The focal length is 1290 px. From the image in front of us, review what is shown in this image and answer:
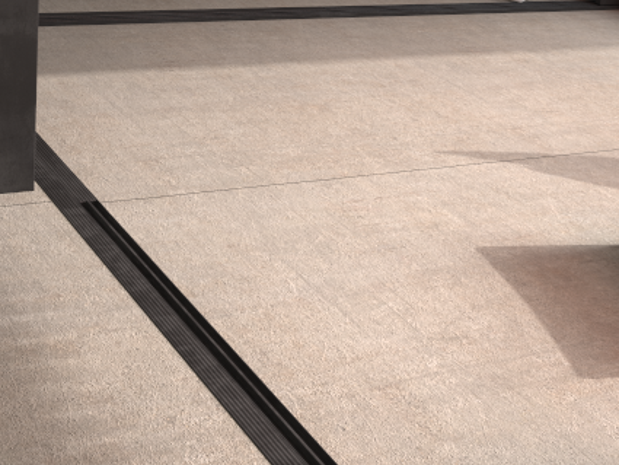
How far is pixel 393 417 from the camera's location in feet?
9.60

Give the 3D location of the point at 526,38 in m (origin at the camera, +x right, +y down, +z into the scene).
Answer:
(1.07, -0.95, 6.24)

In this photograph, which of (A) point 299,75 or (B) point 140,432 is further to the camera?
(A) point 299,75

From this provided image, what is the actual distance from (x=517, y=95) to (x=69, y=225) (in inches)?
92.7

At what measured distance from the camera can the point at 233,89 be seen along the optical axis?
501 centimetres

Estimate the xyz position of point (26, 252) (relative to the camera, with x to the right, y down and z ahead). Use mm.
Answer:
(-749, 53, 3469)

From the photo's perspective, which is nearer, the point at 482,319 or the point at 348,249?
the point at 482,319

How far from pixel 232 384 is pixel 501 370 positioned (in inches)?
27.0

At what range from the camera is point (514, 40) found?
619 cm

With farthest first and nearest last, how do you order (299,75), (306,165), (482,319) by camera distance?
(299,75)
(306,165)
(482,319)

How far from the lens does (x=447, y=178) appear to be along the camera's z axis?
436 centimetres

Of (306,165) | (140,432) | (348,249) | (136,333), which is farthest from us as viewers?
(306,165)

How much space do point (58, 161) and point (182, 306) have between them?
103 centimetres

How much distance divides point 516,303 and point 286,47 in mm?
2443

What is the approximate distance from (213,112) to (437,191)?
0.97 meters

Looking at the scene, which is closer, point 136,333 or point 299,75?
point 136,333

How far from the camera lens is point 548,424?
9.70 ft

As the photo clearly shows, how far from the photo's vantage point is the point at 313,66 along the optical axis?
5420mm

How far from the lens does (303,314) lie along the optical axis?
11.0ft

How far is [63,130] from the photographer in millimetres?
4405

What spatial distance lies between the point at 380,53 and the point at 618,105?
1.08 meters

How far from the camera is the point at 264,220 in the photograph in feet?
12.7

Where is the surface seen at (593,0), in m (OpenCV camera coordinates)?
(1.59, -1.30, 7.12)
